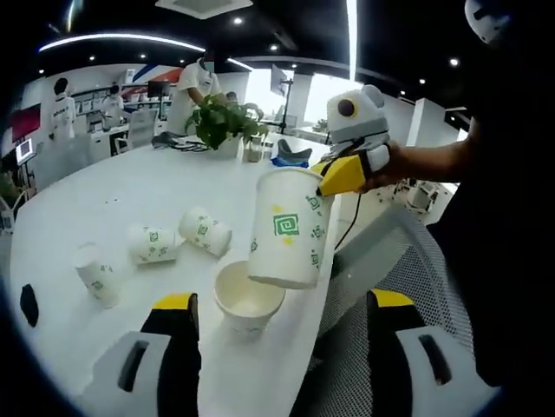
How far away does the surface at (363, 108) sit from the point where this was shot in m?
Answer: 0.186 meters.
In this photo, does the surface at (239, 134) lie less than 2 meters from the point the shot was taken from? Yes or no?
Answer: Yes.
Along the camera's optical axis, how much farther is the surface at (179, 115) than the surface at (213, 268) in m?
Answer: 0.952 meters.
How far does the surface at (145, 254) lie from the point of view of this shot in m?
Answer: 0.228 meters.
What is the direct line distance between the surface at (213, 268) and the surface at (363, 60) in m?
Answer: 5.078 meters.
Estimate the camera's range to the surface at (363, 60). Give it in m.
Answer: 3.054 meters.
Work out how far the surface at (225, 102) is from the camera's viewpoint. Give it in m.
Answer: 0.730 meters.
